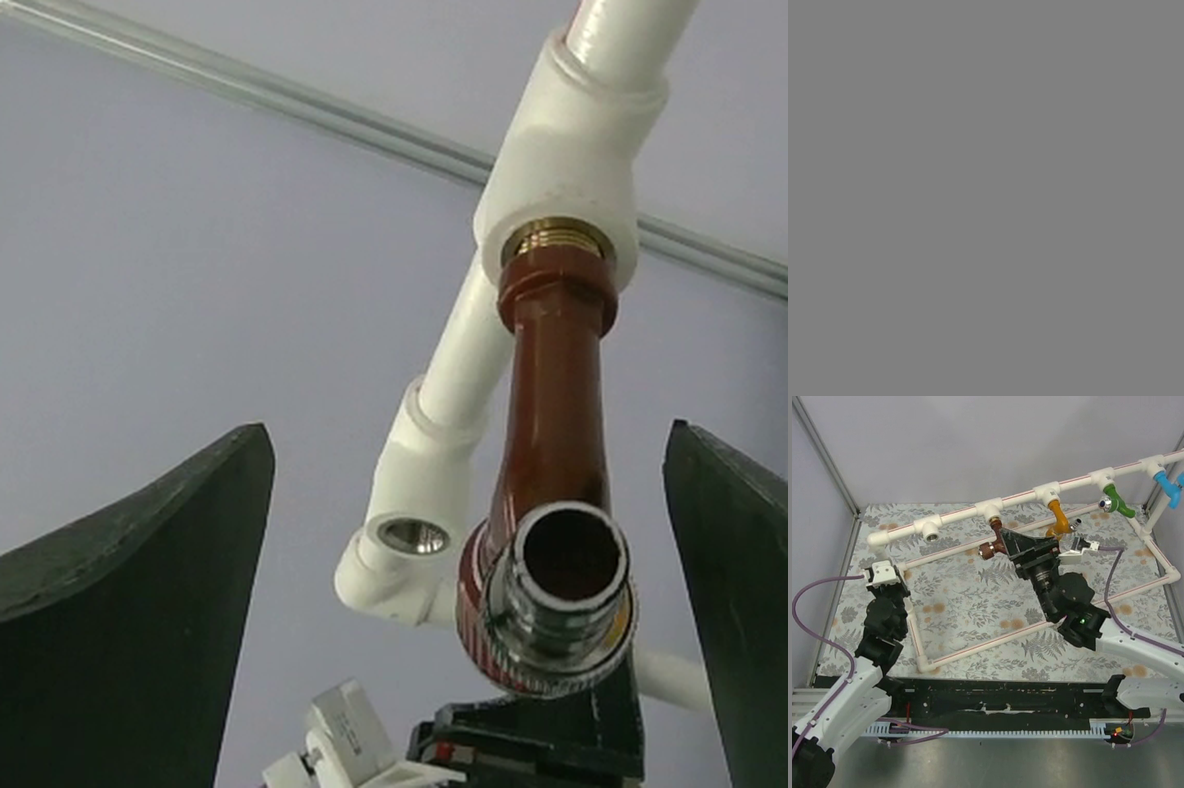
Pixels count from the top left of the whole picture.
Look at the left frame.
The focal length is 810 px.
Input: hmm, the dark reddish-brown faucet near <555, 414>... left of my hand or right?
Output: right
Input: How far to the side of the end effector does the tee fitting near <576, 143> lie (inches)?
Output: right 1.0 inches
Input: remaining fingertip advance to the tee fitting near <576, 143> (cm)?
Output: 7.6 centimeters
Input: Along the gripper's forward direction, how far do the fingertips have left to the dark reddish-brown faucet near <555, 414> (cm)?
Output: 0.6 centimeters
